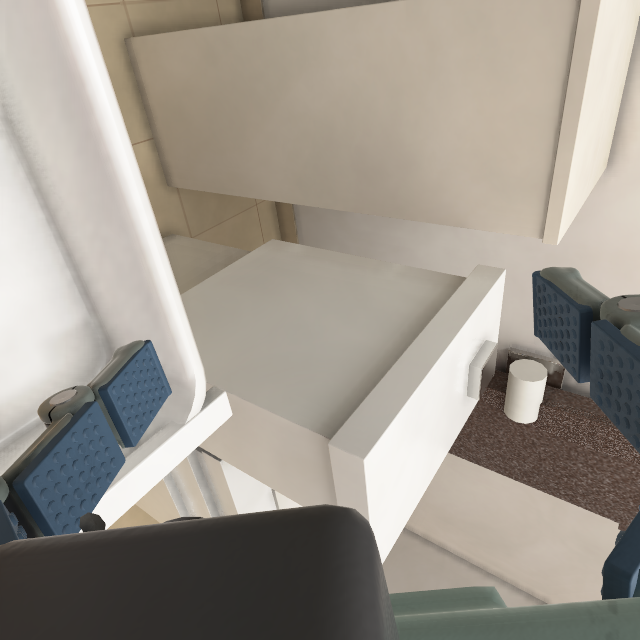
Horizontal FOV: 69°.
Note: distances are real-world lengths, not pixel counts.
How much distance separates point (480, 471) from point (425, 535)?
0.66m

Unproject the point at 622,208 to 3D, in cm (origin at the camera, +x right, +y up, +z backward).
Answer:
(69.3, 25.6, -106.9)

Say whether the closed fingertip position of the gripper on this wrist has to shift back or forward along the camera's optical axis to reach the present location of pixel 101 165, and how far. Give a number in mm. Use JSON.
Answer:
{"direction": "forward", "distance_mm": 122}

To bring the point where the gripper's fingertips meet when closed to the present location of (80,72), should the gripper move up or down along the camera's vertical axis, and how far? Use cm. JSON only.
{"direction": "up", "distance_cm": 14.4}

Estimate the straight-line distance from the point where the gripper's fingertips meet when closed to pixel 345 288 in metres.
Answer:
0.69

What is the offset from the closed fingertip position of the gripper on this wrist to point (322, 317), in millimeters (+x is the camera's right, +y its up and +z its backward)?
(-2, 10, -617)

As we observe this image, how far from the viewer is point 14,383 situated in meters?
0.39

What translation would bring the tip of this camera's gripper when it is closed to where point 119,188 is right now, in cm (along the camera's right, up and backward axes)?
(-13.3, 8.9, -12.3)

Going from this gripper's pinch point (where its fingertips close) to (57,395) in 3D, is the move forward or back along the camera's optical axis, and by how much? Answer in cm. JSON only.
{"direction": "back", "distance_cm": 2.6}

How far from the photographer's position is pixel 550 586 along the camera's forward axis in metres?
1.90

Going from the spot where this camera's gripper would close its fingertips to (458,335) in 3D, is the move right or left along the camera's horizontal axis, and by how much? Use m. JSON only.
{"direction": "right", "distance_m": 0.195}

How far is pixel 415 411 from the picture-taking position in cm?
60.4

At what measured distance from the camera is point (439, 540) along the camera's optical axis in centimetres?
220.2

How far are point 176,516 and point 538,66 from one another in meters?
1.13

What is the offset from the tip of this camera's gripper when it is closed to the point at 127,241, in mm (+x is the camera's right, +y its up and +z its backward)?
(-140, 60, -152)

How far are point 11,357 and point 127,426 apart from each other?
0.29 meters

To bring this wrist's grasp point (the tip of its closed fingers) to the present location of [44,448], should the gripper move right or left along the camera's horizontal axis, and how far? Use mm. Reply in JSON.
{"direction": "left", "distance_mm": 78}

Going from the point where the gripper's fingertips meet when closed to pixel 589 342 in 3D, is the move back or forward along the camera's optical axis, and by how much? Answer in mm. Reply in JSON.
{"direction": "back", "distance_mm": 42}

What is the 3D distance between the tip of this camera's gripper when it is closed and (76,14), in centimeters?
22.8

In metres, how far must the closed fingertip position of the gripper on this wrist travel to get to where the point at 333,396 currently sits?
0.46
